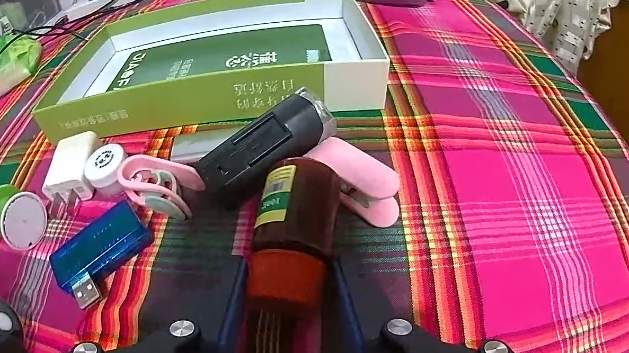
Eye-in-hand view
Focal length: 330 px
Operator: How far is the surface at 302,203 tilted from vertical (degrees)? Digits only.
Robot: 75
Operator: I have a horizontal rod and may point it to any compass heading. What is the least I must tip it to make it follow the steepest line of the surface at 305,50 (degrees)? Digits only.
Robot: 1
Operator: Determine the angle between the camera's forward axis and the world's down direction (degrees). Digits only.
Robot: 40
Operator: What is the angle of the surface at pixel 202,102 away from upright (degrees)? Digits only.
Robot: 0
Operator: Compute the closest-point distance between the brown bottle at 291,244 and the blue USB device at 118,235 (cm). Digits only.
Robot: 5
